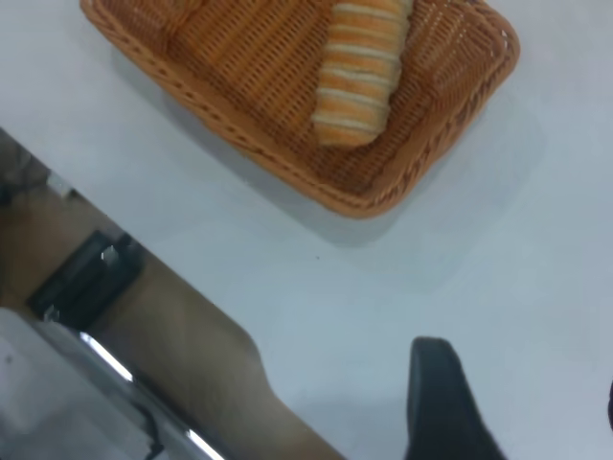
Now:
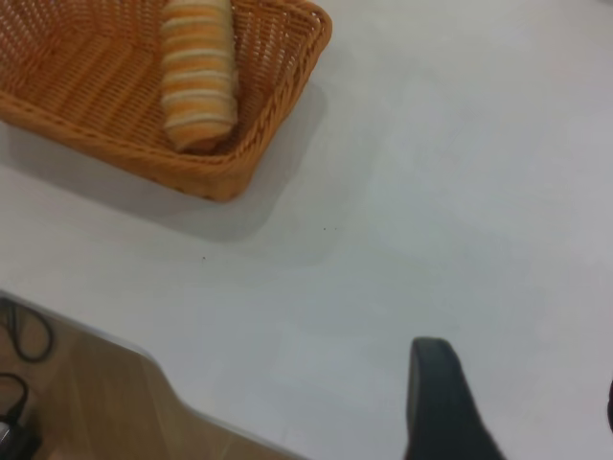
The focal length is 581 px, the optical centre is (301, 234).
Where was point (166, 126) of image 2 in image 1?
[313, 118]
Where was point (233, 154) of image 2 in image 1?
[372, 200]
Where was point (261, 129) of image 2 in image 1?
[406, 176]
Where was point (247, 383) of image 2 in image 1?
[330, 393]
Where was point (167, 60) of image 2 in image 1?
[330, 48]
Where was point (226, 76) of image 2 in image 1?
[387, 81]
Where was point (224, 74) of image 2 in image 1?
[385, 79]
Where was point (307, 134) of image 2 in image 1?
[454, 144]
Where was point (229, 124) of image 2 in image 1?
[376, 133]
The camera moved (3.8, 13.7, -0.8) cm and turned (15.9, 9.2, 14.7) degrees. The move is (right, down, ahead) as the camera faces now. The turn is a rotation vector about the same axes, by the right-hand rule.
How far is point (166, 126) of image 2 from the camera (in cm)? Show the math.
In image 1: (313, 118)
Lens distortion: small
Corrected for the turn = (313, 118) rotated by (-15.9, -9.2, -14.7) degrees = (211, 292)
Parallax in y = 292 - 126 = 166 px
Pixels from centre = 292 - 234 = 58 px
Depth = (focal length * move down - pixels from centre * move ahead) / parallax = (581 * 13.7 - 58 * (-0.8)) / 166 = (7959.7 - (-46.4)) / 166 = 8006.1 / 166 = 48.2 cm
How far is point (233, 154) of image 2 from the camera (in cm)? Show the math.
In image 1: (372, 200)
Lens distortion: small
Corrected for the turn = (372, 200) rotated by (-15.9, -9.2, -14.7) degrees = (289, 356)
Parallax in y = 356 - 154 = 202 px
Pixels from centre = 356 - 234 = 122 px
Depth = (focal length * move down - pixels from centre * move ahead) / parallax = (581 * 13.7 - 122 * (-0.8)) / 202 = (7959.7 - (-97.6)) / 202 = 8057.3 / 202 = 39.9 cm
